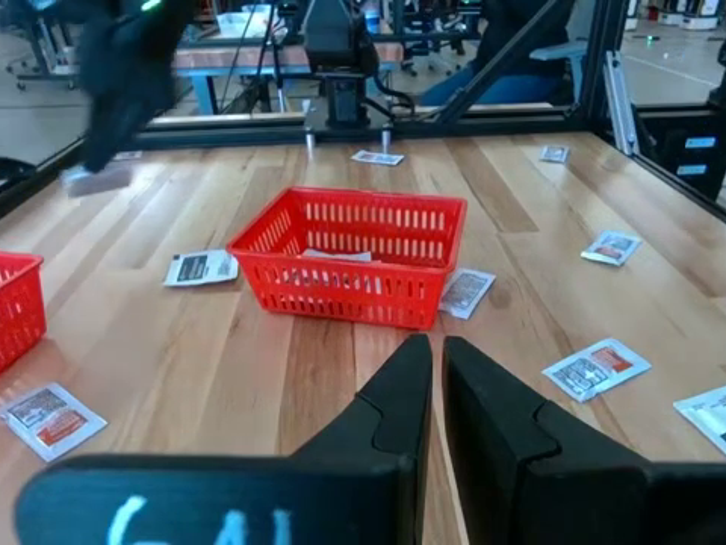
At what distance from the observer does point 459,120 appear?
2.357ft

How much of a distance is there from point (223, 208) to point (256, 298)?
189 millimetres

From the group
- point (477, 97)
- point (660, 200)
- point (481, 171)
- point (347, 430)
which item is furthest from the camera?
point (477, 97)

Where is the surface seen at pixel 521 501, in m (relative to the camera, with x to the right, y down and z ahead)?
(0.020, 0.029, 0.060)

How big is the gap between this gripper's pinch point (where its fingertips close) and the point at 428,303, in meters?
0.21

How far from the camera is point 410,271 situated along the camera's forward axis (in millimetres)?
305

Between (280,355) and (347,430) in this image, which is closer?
(347,430)

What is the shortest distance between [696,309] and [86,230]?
55.5 cm

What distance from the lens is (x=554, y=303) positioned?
359mm

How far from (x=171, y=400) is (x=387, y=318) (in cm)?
14.3

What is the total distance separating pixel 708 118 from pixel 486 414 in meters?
0.88

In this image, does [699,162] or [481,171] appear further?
[699,162]

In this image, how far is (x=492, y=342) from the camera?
12.82 inches

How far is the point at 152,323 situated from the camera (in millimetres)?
368

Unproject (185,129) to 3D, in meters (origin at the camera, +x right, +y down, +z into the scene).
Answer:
(-0.266, -0.215, 0.757)

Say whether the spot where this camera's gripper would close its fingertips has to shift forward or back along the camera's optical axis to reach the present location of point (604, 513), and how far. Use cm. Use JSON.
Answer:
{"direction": "back", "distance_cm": 6.7}

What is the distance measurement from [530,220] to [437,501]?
12.99 inches

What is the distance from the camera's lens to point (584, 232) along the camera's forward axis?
1.490 ft

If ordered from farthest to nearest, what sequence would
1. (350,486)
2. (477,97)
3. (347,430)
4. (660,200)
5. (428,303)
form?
(477,97), (660,200), (428,303), (347,430), (350,486)

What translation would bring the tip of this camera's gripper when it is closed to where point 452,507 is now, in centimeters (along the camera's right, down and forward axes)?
(2.3, 8.7, 11.0)

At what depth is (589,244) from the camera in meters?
0.43

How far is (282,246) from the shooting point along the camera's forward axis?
40.7cm

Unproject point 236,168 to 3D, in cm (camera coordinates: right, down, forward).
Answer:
(-16.3, -13.5, 65.0)

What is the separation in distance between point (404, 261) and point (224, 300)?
148mm

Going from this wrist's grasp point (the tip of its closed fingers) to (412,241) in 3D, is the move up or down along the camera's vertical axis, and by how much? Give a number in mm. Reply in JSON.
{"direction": "up", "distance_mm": 46}

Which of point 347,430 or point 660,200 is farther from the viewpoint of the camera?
point 660,200

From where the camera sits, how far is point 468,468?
0.08 meters
